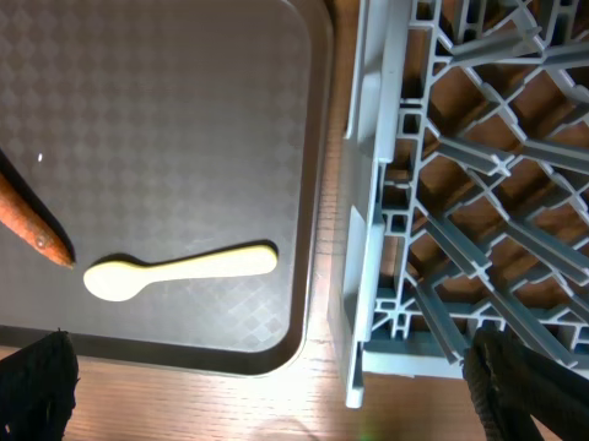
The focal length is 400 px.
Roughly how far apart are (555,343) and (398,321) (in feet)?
0.326

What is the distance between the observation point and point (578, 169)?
8.21 inches

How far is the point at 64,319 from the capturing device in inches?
13.00

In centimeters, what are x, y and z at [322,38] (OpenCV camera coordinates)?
(1.7, -11.7, 25.7)

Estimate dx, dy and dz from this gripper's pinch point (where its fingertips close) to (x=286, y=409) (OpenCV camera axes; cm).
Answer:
(0.0, 13.2, 25.5)

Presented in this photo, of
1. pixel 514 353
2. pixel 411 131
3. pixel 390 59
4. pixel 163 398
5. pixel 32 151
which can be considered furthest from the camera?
pixel 163 398

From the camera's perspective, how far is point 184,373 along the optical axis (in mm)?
342

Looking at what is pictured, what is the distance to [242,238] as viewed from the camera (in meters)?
0.302

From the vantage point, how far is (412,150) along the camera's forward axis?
10.51 inches

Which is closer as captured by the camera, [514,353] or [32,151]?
[514,353]

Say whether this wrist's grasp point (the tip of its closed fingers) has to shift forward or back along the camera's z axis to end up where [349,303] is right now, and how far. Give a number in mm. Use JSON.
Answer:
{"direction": "forward", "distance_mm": 138}

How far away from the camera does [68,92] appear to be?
272 millimetres

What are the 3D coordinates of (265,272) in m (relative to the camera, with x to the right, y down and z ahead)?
(-0.022, 0.040, 0.306)

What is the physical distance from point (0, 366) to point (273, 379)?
0.956 ft

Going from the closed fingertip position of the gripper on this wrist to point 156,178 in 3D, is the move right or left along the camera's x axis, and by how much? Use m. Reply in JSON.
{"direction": "left", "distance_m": 0.095}

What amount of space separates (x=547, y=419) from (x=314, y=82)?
235 millimetres

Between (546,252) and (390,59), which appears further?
(546,252)

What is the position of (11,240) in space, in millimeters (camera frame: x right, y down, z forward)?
(-233, 17, 309)

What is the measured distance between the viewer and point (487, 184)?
0.855ft

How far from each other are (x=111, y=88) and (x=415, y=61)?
8.07 inches

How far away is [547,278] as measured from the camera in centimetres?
29.9

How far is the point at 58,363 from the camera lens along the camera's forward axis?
86 millimetres

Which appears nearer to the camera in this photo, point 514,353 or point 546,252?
point 514,353

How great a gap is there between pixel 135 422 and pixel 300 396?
0.523ft

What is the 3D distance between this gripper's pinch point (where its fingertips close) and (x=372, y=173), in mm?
114

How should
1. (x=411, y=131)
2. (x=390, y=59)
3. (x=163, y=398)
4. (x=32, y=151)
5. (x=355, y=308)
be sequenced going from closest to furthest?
(x=390, y=59), (x=355, y=308), (x=411, y=131), (x=32, y=151), (x=163, y=398)

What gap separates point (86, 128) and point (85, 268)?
11.5 cm
